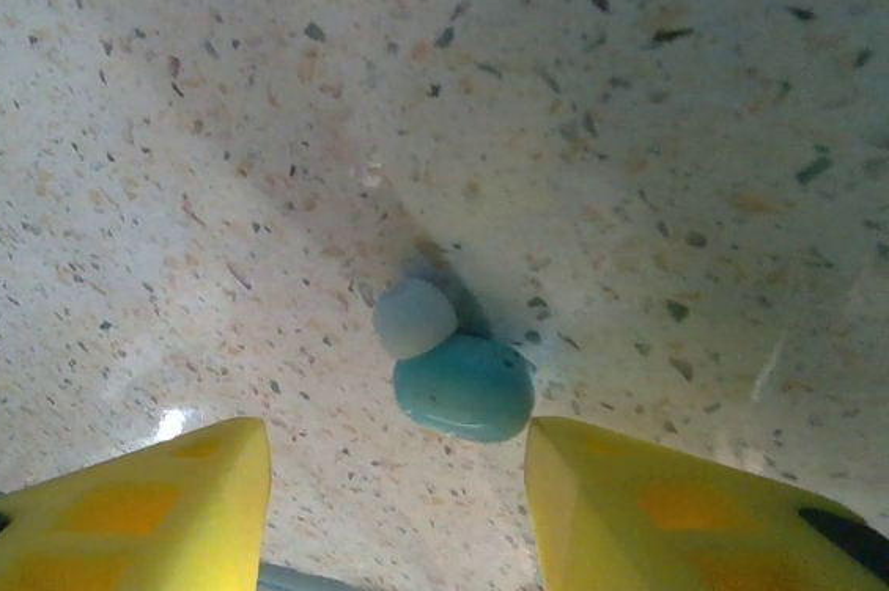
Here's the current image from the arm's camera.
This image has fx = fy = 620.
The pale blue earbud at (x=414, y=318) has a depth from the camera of 8.8 centimeters.
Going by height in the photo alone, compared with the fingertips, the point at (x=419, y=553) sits lower.
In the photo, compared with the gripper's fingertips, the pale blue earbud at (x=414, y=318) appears higher.
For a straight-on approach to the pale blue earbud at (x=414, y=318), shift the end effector 0.2 centimeters right and 2.1 centimeters up.
